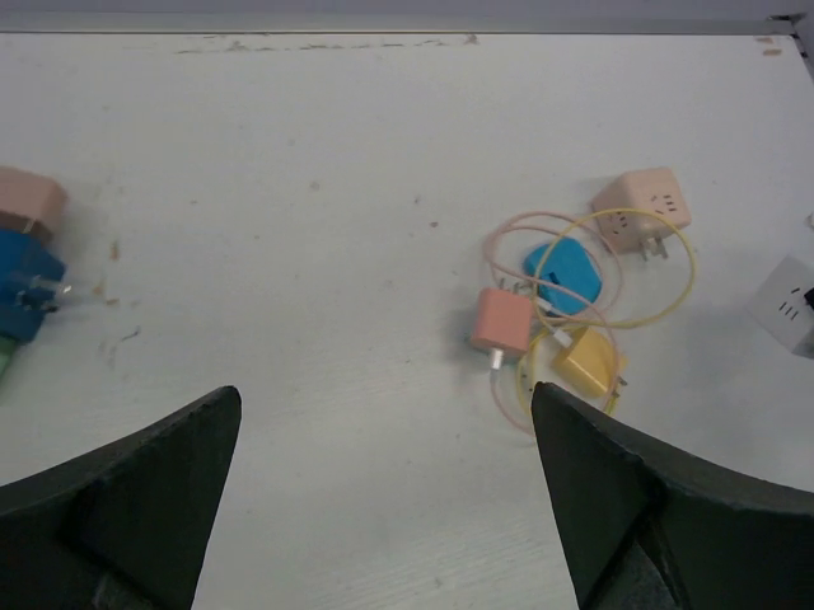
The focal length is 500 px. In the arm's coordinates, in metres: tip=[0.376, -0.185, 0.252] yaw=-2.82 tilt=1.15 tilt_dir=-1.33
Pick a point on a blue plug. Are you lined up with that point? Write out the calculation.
Blue plug: at (29, 270)
Where the gripper would land if it went straight down: (339, 433)
Error right in the picture ≈ -0.207 m
Error up in the picture ≈ 0.097 m
Picture right, in the arm's axes = (cos(yaw), sin(yaw)) = (cos(-2.82), sin(-2.82)) = (-0.949, -0.316)
Picture up, in the arm's axes = (-sin(yaw), cos(yaw)) = (0.316, -0.949)
Move = error right × picture right + error up × picture up = -0.207 × (-0.949, -0.316) + 0.097 × (0.316, -0.949) = (0.227, -0.027) m
Goal = tip + move = (0.376, -0.185) + (0.227, -0.027) = (0.603, -0.212) m
Distance to move = √(0.227² + (-0.027)²) = 0.229 m
Lined up (within 0.02 m)? 0.229 ≥ 0.02, so no
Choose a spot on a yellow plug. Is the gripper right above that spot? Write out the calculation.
Yellow plug: at (583, 362)
Where the gripper would land if it went straight down: (339, 433)
Error right in the picture ≈ 0.183 m
Error up in the picture ≈ 0.053 m
Picture right, in the arm's axes = (cos(yaw), sin(yaw)) = (cos(-2.82), sin(-2.82)) = (-0.949, -0.316)
Picture up, in the arm's axes = (-sin(yaw), cos(yaw)) = (0.316, -0.949)
Move = error right × picture right + error up × picture up = 0.183 × (-0.949, -0.316) + 0.053 × (0.316, -0.949) = (-0.157, -0.108) m
Goal = tip + move = (0.376, -0.185) + (-0.157, -0.108) = (0.219, -0.293) m
Distance to move = √((-0.157)² + (-0.108)²) = 0.191 m
Lined up (within 0.02 m)? 0.191 ≥ 0.02, so no
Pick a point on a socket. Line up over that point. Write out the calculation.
Socket: at (779, 305)
Where the gripper would land if it went straight down: (339, 433)
Error right in the picture ≈ 0.323 m
Error up in the picture ≈ 0.093 m
Picture right, in the arm's axes = (cos(yaw), sin(yaw)) = (cos(-2.82), sin(-2.82)) = (-0.949, -0.316)
Picture up, in the arm's axes = (-sin(yaw), cos(yaw)) = (0.316, -0.949)
Move = error right × picture right + error up × picture up = 0.323 × (-0.949, -0.316) + 0.093 × (0.316, -0.949) = (-0.277, -0.190) m
Goal = tip + move = (0.376, -0.185) + (-0.277, -0.190) = (0.099, -0.375) m
Distance to move = √((-0.277)² + (-0.190)²) = 0.336 m
Lined up already (within 0.02 m)? 0.336 ≥ 0.02, so no
